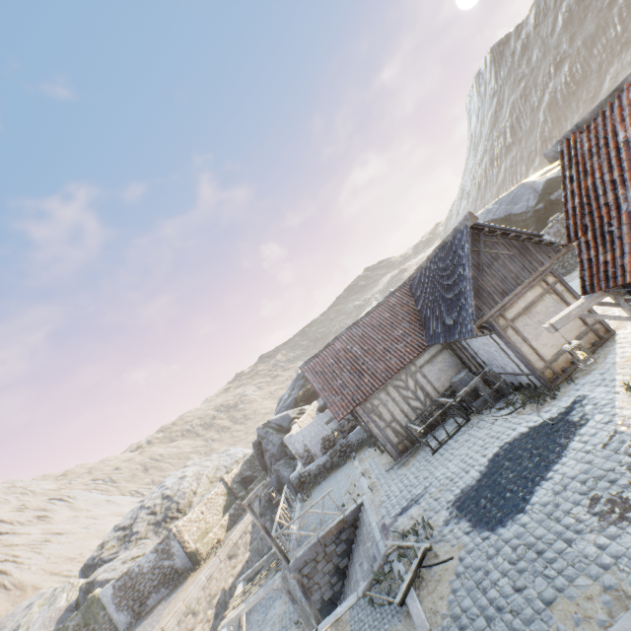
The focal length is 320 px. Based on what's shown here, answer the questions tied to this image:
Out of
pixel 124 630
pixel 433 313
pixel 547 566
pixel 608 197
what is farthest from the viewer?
pixel 124 630

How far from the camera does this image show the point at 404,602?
23.5ft

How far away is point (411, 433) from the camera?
13.5 meters

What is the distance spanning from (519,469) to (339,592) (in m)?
9.29

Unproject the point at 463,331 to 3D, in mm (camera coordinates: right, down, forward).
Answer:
(5071, 556, 10781)

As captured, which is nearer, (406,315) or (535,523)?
(535,523)

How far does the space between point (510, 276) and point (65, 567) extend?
6460 cm

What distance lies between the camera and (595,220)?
6469mm

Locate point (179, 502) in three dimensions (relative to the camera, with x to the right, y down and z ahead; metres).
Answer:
(-13.10, 18.05, 30.48)

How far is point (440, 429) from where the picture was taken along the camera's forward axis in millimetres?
13305

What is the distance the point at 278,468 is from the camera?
26953mm

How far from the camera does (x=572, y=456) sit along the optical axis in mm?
7352

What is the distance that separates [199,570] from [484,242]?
2572 centimetres

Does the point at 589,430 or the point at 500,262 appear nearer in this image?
the point at 589,430

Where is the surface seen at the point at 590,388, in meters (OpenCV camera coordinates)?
(7.82, 2.09, 8.98)

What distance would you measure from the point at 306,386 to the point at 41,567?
152ft

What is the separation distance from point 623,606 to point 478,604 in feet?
7.73

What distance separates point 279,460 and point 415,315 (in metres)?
19.4

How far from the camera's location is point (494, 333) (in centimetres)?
1084

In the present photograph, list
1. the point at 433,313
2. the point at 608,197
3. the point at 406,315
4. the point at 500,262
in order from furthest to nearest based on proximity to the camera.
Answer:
the point at 406,315 → the point at 433,313 → the point at 500,262 → the point at 608,197

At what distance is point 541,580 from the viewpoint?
217 inches

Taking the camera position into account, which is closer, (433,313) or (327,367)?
(433,313)

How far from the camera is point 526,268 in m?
11.0
